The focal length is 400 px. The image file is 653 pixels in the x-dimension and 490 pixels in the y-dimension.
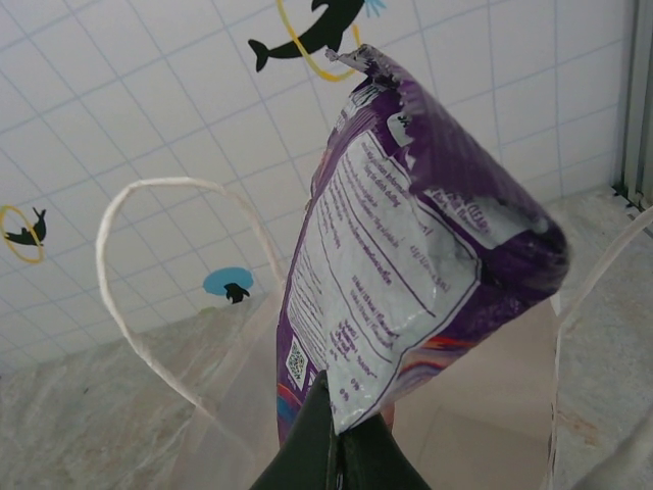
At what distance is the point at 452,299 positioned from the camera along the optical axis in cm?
6.2

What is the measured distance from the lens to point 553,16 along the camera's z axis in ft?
1.48

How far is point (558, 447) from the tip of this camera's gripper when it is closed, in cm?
35.5

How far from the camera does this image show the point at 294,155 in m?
0.55

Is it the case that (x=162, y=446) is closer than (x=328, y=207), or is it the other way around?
(x=328, y=207)

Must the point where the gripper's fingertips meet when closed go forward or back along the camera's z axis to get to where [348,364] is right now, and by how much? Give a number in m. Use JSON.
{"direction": "back", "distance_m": 0.023}

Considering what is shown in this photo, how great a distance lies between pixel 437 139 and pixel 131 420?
63.9 cm

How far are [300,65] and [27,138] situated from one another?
368 millimetres

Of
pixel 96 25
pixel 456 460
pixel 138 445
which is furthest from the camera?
pixel 138 445

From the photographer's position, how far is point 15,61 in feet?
1.50

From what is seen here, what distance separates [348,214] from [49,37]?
0.54m

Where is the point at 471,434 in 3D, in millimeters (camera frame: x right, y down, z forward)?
(137, 183, 385)

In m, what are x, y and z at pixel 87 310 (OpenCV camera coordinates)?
(-0.435, 0.117, 0.708)

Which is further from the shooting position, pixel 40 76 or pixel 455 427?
pixel 40 76

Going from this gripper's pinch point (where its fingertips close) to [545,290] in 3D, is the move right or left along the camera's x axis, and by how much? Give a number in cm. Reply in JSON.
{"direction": "right", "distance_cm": 3.3}

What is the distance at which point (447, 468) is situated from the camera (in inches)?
14.59

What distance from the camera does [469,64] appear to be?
0.48 m

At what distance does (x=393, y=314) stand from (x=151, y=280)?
683 millimetres

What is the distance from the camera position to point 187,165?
0.55 metres

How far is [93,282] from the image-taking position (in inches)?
26.27

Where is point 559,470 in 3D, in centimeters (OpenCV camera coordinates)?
(19.6, 19.2, 33.8)

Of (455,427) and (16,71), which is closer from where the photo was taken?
(455,427)

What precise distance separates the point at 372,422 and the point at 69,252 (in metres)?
0.70

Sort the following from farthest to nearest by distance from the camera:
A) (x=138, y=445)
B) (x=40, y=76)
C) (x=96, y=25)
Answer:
1. (x=138, y=445)
2. (x=40, y=76)
3. (x=96, y=25)

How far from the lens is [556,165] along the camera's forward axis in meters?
0.57

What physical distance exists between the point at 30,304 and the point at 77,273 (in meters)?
0.13

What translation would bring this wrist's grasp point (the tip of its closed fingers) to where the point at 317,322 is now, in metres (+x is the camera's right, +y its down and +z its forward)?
(-0.005, -0.017, 0.001)
